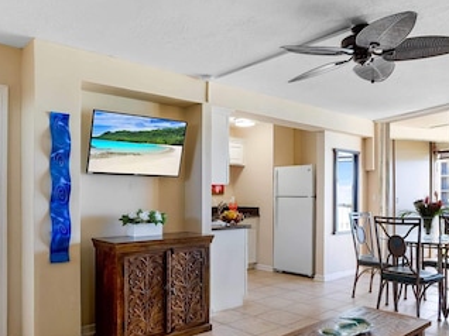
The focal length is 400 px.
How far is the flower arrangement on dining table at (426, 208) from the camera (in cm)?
421.1
